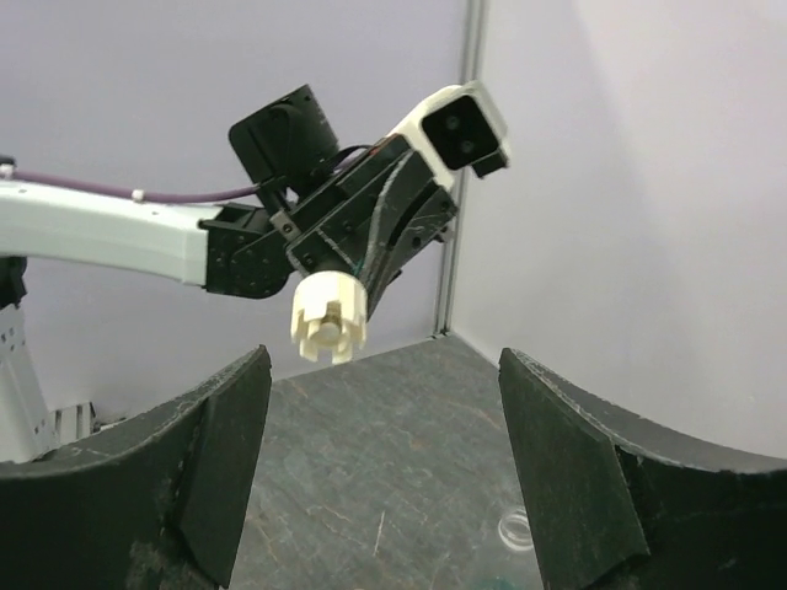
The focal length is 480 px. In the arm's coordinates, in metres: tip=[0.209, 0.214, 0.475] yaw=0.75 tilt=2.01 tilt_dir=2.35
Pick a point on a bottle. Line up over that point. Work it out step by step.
Bottle: at (504, 564)
Going straight down, the gripper lands: below the picture
Offset right in the picture ~ 0.114 m
Offset up in the picture ~ 0.131 m
Picture right, in the arm's axes = (cos(yaw), sin(yaw)) = (cos(0.75), sin(0.75)) = (0.732, 0.682)
Picture up, in the arm's axes = (-sin(yaw), cos(yaw)) = (-0.682, 0.732)
Move = offset right * picture right + offset up * picture up = 0.114 * (0.732, 0.682) + 0.131 * (-0.682, 0.732) = (-0.006, 0.174) m
Target = tip + move = (0.209, 0.214) + (-0.006, 0.174) = (0.203, 0.388) m
Length of the move = sqrt((-0.006)**2 + 0.174**2) = 0.174 m
Lined up before moving (within 0.02 m)? 0.174 >= 0.02, so no
